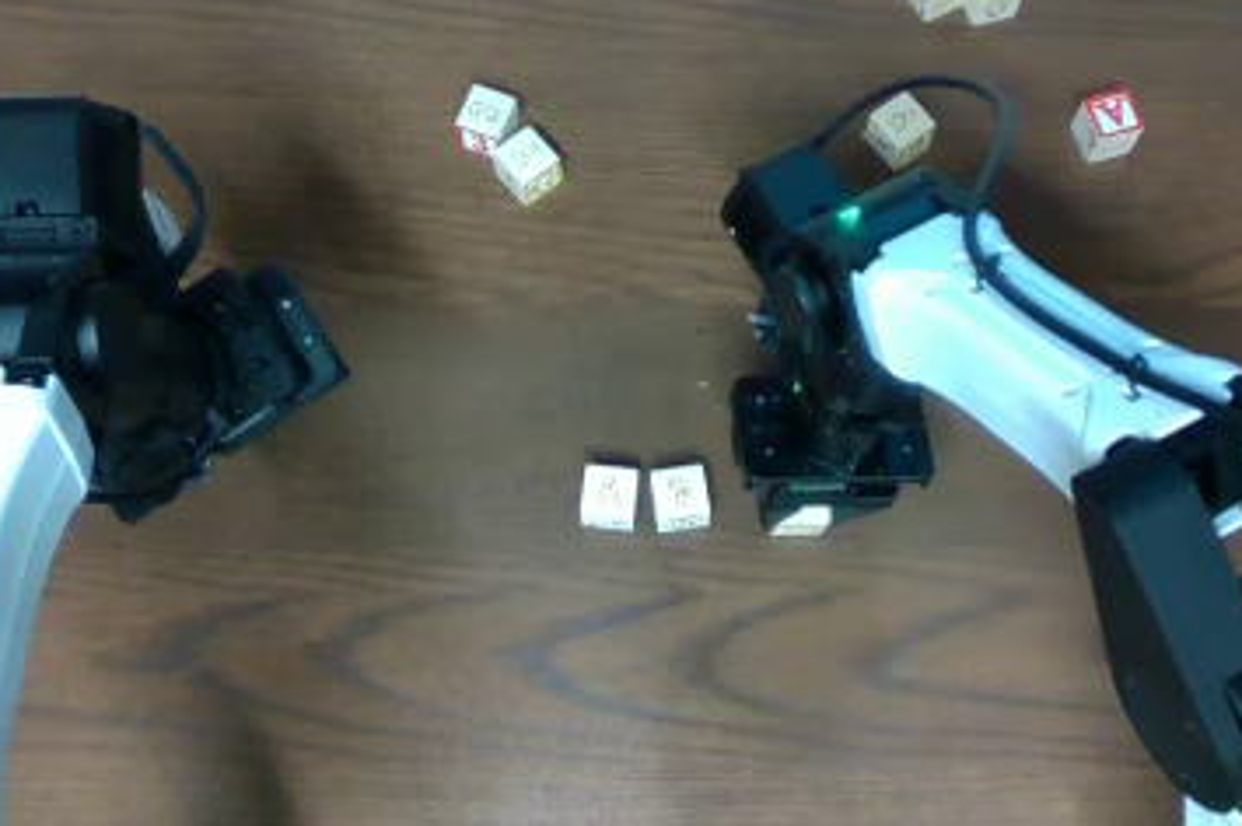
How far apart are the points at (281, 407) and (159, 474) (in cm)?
6.1
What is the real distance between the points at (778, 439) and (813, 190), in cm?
13.9
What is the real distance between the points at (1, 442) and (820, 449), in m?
0.429
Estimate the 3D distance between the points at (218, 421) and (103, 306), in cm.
15.5
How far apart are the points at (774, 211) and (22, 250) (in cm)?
34.1
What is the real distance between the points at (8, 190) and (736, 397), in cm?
38.8
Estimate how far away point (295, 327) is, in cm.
72.0
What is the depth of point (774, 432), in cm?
83.6
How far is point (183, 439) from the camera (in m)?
0.690
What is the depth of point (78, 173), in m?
0.600
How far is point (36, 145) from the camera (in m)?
0.596
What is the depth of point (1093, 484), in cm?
50.5
